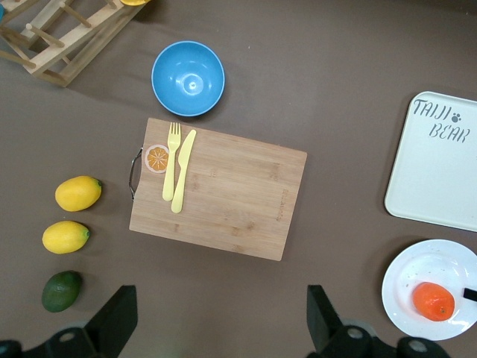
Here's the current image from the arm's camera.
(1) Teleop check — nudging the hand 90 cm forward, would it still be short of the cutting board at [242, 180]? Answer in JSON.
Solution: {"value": false}
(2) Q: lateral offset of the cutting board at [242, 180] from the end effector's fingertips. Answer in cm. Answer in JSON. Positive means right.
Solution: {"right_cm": 1.3}
